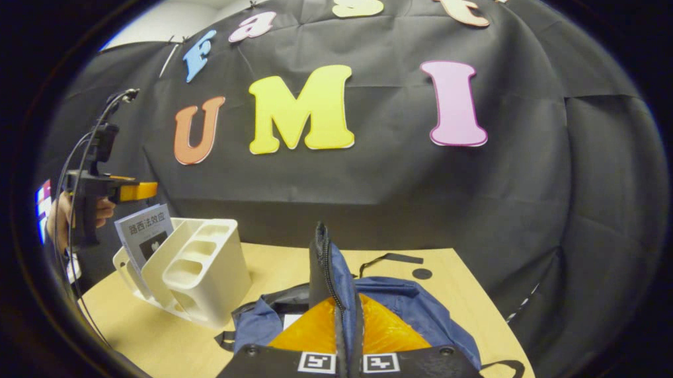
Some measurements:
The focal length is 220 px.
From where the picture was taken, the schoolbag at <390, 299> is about 35.3 centimetres away.
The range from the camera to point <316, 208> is 65.8 centimetres.
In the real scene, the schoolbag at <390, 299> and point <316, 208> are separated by 38.5 centimetres, point to point.
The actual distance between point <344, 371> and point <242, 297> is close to 47.8 centimetres.
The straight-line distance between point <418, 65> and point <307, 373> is 71.8 centimetres.
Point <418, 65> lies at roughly 50.8 centimetres from the camera.
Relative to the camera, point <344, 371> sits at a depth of 5.3 centimetres.
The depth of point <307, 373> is 4.7 centimetres.
